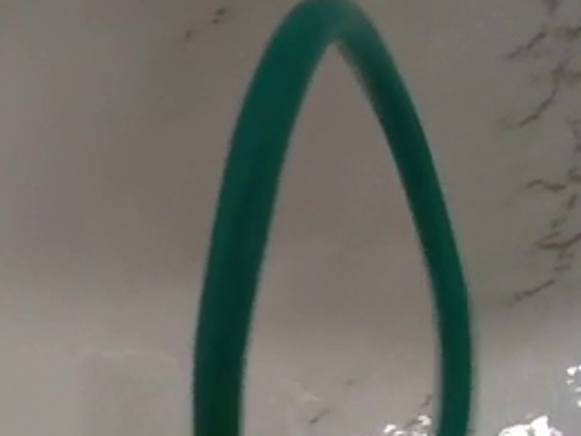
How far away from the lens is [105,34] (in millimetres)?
105

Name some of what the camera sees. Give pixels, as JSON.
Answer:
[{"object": "green wire", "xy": [228, 270]}]

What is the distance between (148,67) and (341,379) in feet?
0.15

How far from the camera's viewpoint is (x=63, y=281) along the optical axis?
0.376 feet

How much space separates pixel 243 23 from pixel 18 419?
0.208 ft

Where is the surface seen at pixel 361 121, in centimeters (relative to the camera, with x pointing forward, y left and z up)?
(10.8, -0.8, 1.2)

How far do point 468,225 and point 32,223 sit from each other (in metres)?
0.06

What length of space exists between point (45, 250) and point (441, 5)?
58 millimetres

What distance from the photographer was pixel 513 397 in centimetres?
11.7

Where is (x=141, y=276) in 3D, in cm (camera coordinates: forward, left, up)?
(11.4, 2.0, -0.8)

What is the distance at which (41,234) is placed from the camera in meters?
0.11

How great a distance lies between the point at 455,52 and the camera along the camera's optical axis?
10.5 cm

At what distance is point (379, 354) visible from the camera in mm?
116

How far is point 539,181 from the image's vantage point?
4.31 inches

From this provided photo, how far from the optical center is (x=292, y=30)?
0.10 meters
